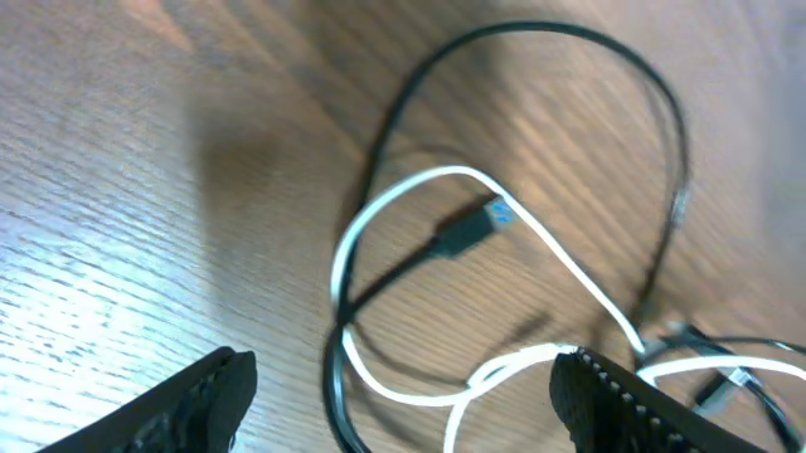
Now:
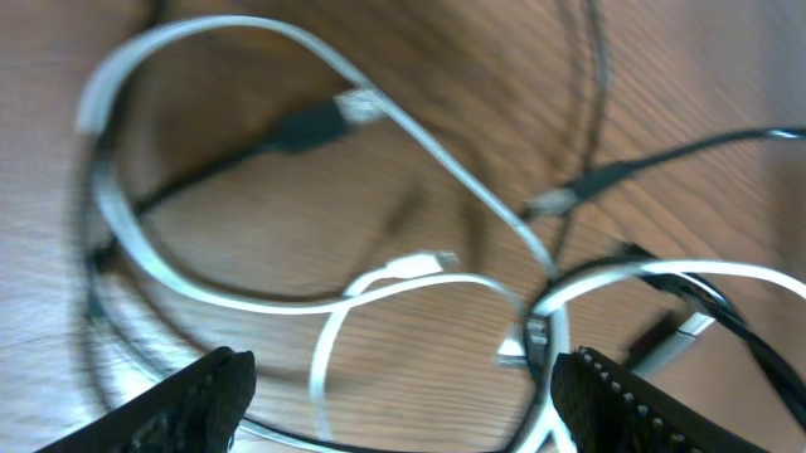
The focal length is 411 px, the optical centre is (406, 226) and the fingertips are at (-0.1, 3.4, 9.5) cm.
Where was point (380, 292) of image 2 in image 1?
[493, 382]
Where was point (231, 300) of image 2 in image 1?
[390, 390]
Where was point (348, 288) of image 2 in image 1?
[471, 377]
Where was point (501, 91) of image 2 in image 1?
[601, 222]
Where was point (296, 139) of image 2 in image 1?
[454, 241]
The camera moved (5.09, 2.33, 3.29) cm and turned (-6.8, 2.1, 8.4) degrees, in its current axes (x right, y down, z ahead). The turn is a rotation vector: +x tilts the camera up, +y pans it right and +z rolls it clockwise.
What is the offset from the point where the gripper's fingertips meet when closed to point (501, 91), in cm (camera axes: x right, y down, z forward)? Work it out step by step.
In image 1: (601, 222)
Lens distortion: small
With the camera's turn undone = (601, 222) rotated by (6.8, -2.1, -8.4) degrees = (579, 146)
Parallax in x = 579 - 501 = 78 px
Pixels from centre = 579 - 406 = 173 px
Depth = (focal length * move right - pixels from centre * move ahead) / parallax = (411 * 5.09 - 173 * 3.29) / 78 = (2091.99 - 569.17) / 78 = 1522.82 / 78 = 19.5 cm
Right of the camera = (x - centre x) * depth / focal length = (501 - 406) * 19.5 / 411 = 4.5 cm
Down from the camera = (y - centre y) * depth / focal length = (91 - 226) * 19.5 / 411 = -6.4 cm
From the fingertips = (right, down, depth) - fingertips = (4.5, -6.4, 19.5) - (-0.1, 3.4, 9.5) = (4.6, -9.8, 10.0) cm
Between the fingers? no
